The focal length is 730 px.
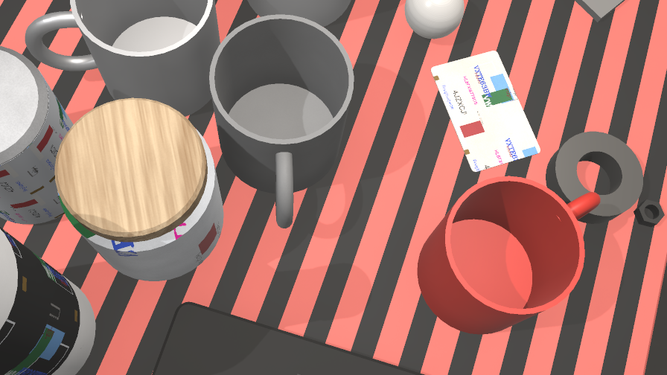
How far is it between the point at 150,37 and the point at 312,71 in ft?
0.409

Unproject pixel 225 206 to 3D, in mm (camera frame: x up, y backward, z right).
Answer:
(-13, -494, -72)

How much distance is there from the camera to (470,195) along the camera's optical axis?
42.7 cm

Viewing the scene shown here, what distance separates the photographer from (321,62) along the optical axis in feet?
1.557

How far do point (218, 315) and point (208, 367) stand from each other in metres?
0.032

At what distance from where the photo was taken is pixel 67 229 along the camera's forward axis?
1.577 feet

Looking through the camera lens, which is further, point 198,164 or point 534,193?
point 534,193

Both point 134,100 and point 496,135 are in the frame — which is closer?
point 134,100

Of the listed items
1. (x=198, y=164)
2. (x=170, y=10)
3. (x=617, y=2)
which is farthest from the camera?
(x=617, y=2)

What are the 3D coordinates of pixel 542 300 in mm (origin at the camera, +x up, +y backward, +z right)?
(-68, -445, 127)

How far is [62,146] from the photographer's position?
0.389m

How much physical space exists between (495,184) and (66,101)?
297mm

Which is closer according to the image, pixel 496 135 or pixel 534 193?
pixel 534 193

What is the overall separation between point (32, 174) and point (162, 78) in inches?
3.80

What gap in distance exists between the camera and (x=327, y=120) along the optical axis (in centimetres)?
51.6

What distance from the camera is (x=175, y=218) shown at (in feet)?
1.253

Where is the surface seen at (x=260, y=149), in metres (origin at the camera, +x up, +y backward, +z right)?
(0.022, -0.427, -0.043)

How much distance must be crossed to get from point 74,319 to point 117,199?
3.18 inches

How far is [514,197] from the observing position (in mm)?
450

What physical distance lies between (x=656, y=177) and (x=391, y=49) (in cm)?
21.1

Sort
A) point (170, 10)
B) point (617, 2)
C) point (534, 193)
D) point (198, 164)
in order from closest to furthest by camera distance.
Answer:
point (198, 164)
point (534, 193)
point (170, 10)
point (617, 2)

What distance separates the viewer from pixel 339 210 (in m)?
0.500

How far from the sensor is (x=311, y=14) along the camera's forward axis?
522 mm
